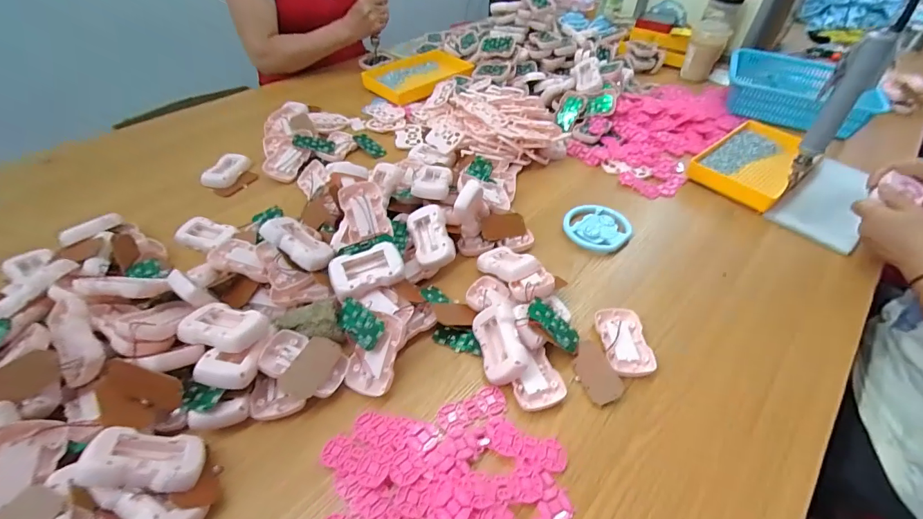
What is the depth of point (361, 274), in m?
0.484
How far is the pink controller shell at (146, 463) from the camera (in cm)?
34.9
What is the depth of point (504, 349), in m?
0.452
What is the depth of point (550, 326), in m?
0.475
